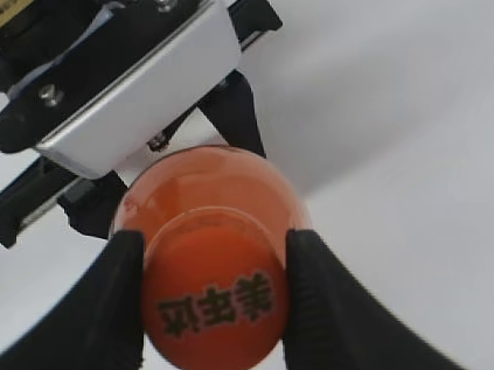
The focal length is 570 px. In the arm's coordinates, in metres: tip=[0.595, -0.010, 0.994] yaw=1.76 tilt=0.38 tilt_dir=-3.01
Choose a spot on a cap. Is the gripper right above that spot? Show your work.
Cap: pixel (214, 306)
Going straight down, the gripper lands at: (216, 276)
Gap right in the image: about -0.001 m
Gap up in the image: about -0.001 m
Image right, in the arm's axes = (cos(yaw), sin(yaw)) = (cos(1.76), sin(1.76)) = (-0.188, 0.982)
Image up, in the arm's axes = (-sin(yaw), cos(yaw)) = (-0.982, -0.188)
Move = gap right * image right + gap up * image up = -0.001 * (-0.188, 0.982) + (-0.001) * (-0.982, -0.188) = (0.001, -0.001) m
New position = tip + move = (0.595, -0.010) + (0.001, -0.001) = (0.596, -0.011) m
Distance to move = sqrt(0.001^2 + (-0.001)^2) = 0.001 m
Lined up (within 0.02 m)? 0.001 < 0.02, so yes
